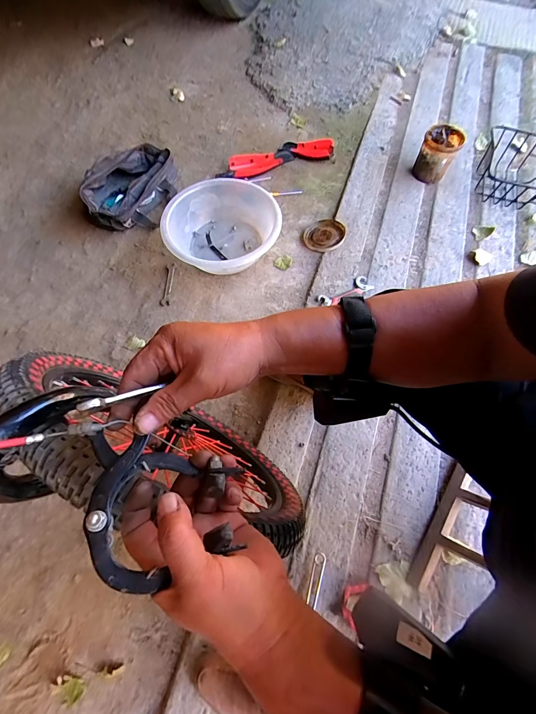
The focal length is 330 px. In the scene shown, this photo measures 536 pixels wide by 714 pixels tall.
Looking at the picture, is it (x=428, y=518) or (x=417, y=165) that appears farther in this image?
(x=417, y=165)

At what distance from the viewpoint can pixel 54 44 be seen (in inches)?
57.29

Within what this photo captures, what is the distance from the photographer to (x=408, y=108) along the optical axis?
1.215m

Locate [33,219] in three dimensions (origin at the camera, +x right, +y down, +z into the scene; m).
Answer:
(-0.757, -0.444, 1.067)

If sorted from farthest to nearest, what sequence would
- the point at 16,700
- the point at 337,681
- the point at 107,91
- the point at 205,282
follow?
the point at 107,91, the point at 205,282, the point at 16,700, the point at 337,681

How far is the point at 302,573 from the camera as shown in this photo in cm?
67.7

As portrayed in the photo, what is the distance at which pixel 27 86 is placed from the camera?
1.376m

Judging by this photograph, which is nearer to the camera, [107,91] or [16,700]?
[16,700]

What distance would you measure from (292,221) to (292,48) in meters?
0.953

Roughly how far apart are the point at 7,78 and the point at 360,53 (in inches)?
56.89

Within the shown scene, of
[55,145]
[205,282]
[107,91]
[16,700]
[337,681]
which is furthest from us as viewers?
[107,91]

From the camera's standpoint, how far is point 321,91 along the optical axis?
50.79 inches

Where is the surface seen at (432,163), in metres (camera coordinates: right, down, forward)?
(0.500, -0.590, 1.005)

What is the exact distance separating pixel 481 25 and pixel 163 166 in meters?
1.277

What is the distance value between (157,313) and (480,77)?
1380mm

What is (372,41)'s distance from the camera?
124.8 cm

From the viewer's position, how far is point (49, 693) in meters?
0.602

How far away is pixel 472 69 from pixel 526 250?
757 millimetres

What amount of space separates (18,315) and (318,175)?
104.8 centimetres

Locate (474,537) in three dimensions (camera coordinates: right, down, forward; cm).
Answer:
(44.2, 38.7, 70.7)

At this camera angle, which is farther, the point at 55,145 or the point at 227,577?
the point at 55,145

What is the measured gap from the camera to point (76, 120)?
1.291m

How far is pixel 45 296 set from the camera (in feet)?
3.179
